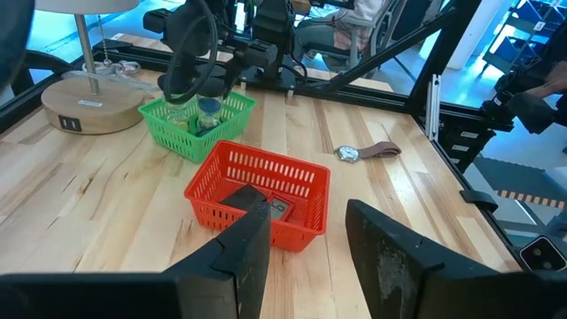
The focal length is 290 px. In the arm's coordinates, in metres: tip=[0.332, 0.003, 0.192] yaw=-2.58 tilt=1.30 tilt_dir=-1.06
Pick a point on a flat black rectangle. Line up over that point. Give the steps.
Flat black rectangle: pixel (251, 197)
Where the gripper would land: below the picture
Gap right in the picture ≈ -0.023 m
Gap up in the picture ≈ 0.191 m
Picture right, in the arm's axes = (cos(yaw), sin(yaw)) = (cos(-2.58), sin(-2.58)) = (-0.846, -0.533)
Picture up, in the arm's axes = (-sin(yaw), cos(yaw)) = (0.533, -0.846)
Move = gap right × picture right + gap up × picture up = -0.023 × (-0.846, -0.533) + 0.191 × (0.533, -0.846) = (0.121, -0.149) m
New position = tip + move = (0.332, 0.003) + (0.121, -0.149) = (0.453, -0.146) m
Length of the move = √(0.121² + (-0.149)²) = 0.192 m
Lined up before the move (within 0.02 m)? 0.192 ≥ 0.02, so no
